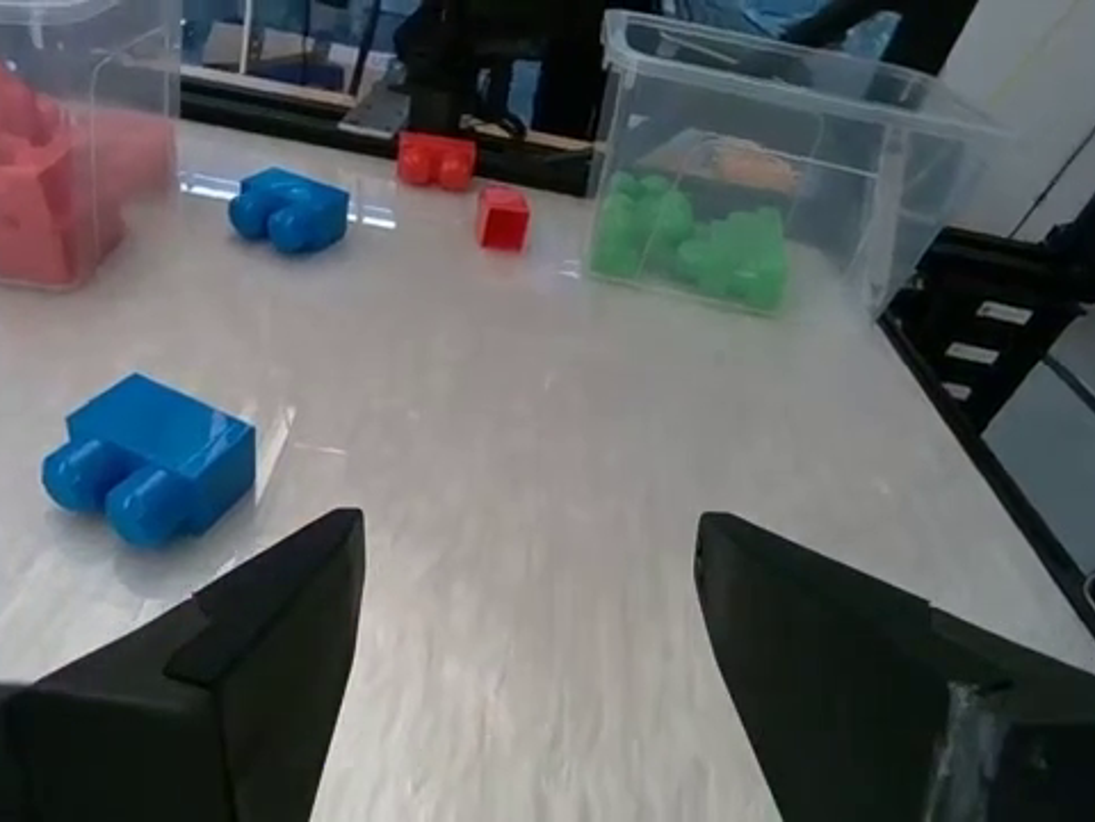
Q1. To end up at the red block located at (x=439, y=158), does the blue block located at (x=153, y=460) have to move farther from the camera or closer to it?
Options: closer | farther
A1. farther

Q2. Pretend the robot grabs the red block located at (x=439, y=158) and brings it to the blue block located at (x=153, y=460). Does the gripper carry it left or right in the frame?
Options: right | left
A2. left

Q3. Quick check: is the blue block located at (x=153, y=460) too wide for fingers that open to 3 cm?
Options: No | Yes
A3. Yes

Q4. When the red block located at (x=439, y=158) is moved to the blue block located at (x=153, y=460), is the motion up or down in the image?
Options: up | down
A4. down

